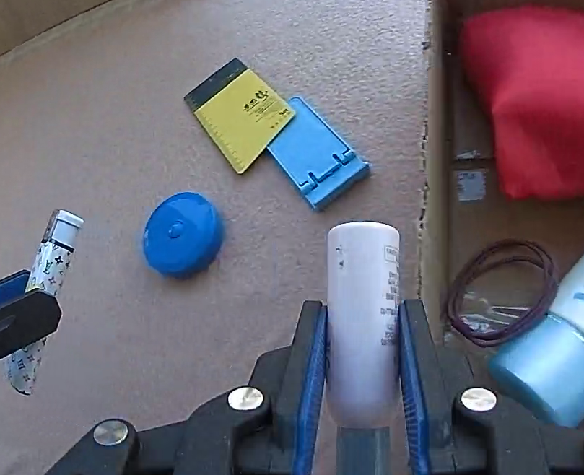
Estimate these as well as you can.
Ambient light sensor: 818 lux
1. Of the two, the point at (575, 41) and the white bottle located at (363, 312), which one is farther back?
point at (575, 41)
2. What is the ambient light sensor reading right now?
818 lux
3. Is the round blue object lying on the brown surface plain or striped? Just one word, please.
Plain
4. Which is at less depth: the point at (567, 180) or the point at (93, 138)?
point at (567, 180)
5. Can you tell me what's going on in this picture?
Gripper fingers are around a white cylindrical object above a brown surface scattered with small items, next to a cardboard divider with more things behind it.
